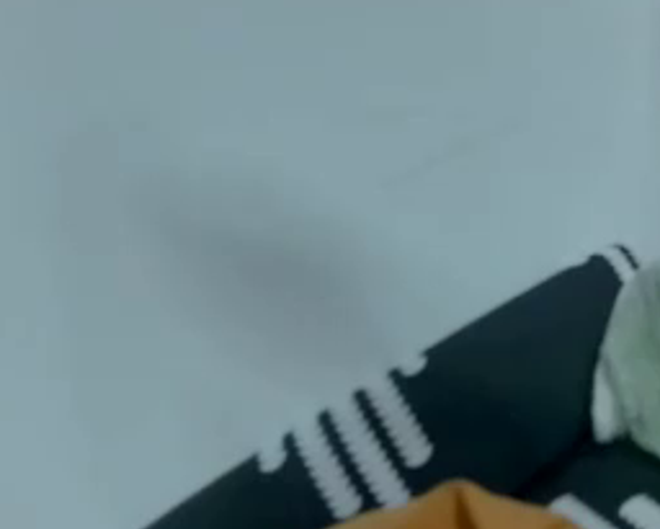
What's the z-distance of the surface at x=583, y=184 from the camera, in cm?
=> Roughly 72.5cm.
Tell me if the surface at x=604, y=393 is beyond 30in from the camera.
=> No.
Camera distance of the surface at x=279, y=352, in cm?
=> Roughly 67.1cm.
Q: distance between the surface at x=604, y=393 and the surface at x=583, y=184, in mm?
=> Roughly 463mm.
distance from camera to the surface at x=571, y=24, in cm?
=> Roughly 77.5cm.
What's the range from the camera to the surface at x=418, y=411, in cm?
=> Roughly 57.7cm.
